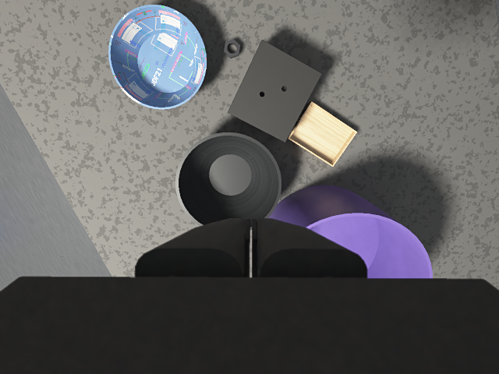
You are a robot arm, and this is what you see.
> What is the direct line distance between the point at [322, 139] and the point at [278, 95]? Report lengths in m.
About 0.105 m.
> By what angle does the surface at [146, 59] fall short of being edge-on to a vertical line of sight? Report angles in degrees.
About 90°.
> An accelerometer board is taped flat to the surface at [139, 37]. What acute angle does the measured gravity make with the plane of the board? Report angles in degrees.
About 31°.
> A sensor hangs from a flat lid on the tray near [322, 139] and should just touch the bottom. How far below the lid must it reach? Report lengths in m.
About 0.011 m.
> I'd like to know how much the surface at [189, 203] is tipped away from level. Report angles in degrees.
About 74°.
